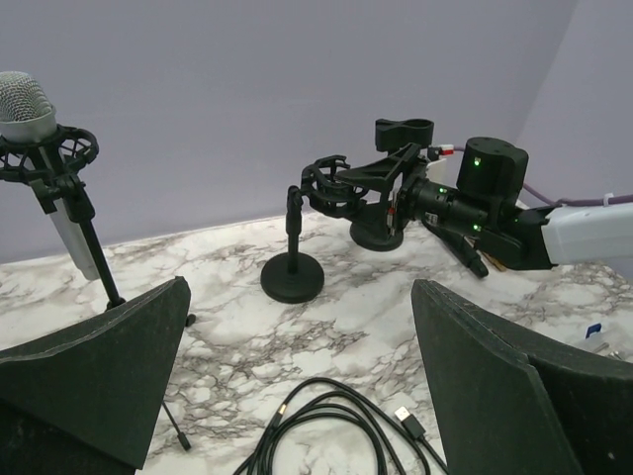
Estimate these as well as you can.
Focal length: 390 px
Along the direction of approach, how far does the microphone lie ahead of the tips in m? I'd say 0.213 metres.
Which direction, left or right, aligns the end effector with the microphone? I'd say left.
